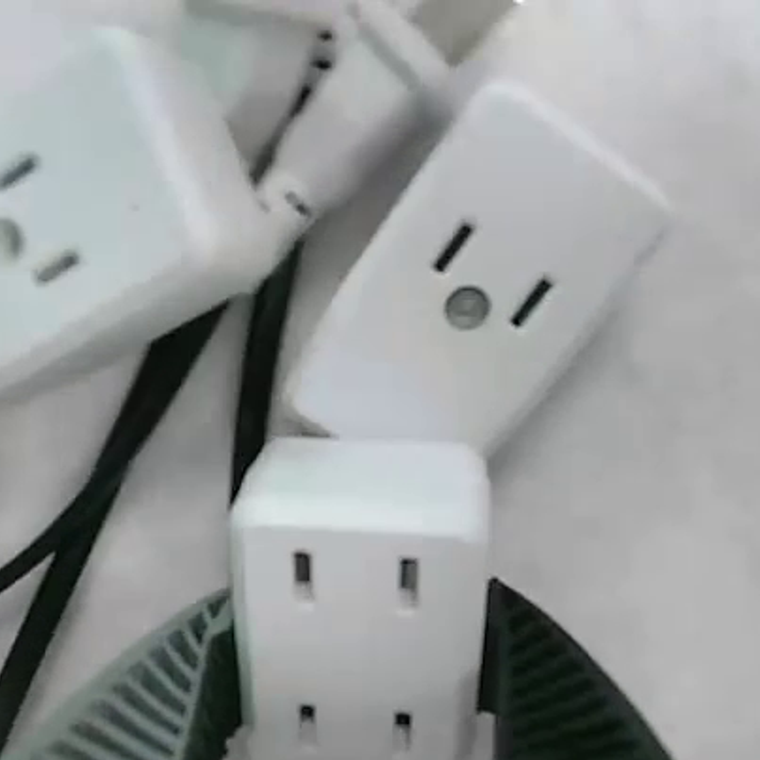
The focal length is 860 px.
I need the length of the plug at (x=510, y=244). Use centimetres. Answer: The real-world length of the plug at (x=510, y=244) comes to approximately 4.3 cm.
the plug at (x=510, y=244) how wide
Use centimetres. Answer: To grasp the plug at (x=510, y=244), the gripper must open about 2.8 cm.
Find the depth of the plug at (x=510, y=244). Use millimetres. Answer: The distance from the camera to the plug at (x=510, y=244) is 102 mm.
